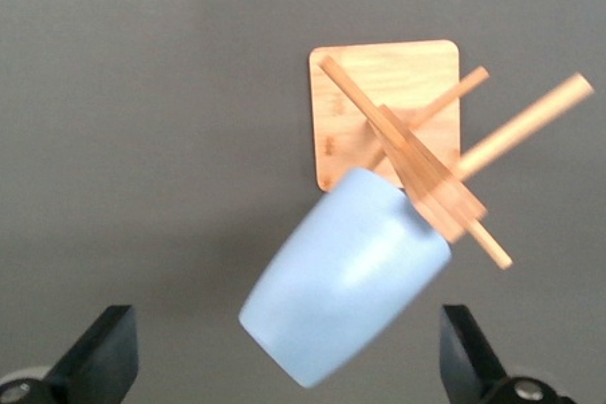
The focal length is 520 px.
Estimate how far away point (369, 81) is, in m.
0.57
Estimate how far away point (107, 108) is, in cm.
58.9
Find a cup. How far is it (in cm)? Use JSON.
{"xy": [364, 253], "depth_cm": 26.4}
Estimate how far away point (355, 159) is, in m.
0.59
